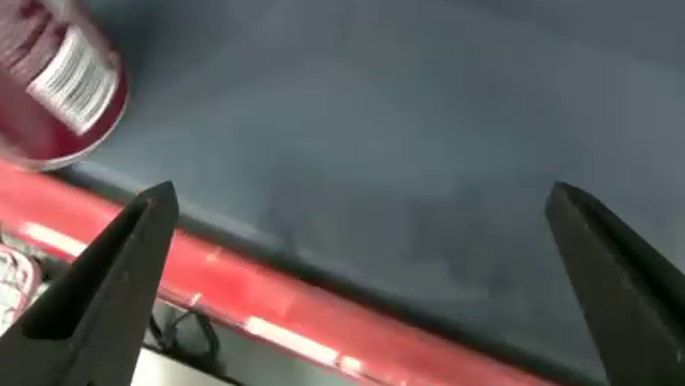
Operator: What's the additional depth of the spot at (241, 19) compared with the spot at (522, 344)?
Robot: 4.5 cm
Operator: In three-dimensional space, how far apart are the spot at (241, 19) and the spot at (459, 347)?
Robot: 16.6 cm
Operator: What is the depth value of the spot at (489, 253)?
Robot: 18.3 cm
Operator: Which one's further back, the spot at (569, 5) or the spot at (459, 347)?
Robot: The spot at (569, 5)
Operator: What's the as-the-crow-flies distance from the spot at (678, 43) to the spot at (522, 344)?
Robot: 15.2 cm
Operator: Is the spot at (678, 43) more than 42 cm from where the picture was taken?
Robot: No
Operator: How far into the scene is the spot at (549, 153), counting from the camera?
Robot: 19.8 cm
